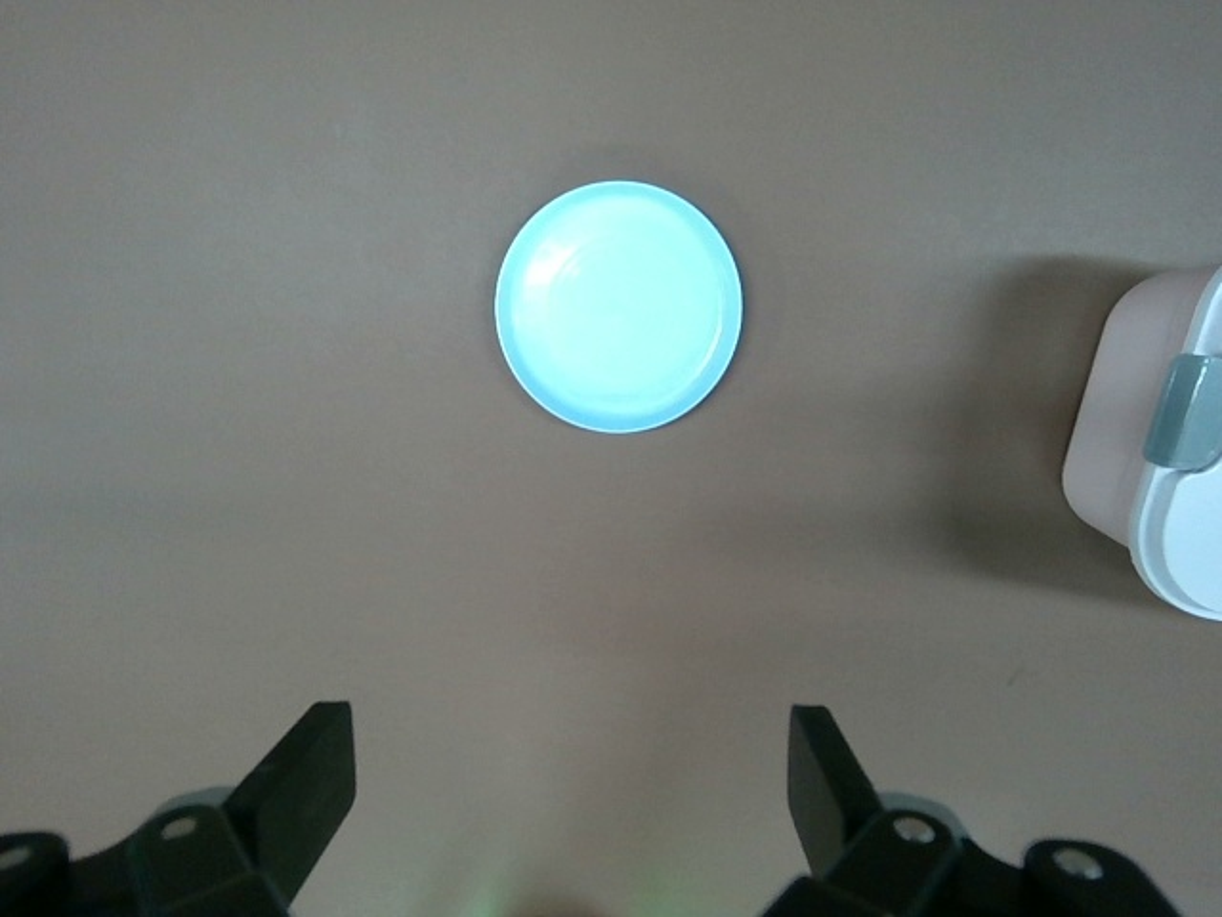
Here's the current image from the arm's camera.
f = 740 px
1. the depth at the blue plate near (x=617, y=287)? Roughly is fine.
56 centimeters
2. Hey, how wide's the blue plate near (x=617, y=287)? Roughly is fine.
19 centimeters
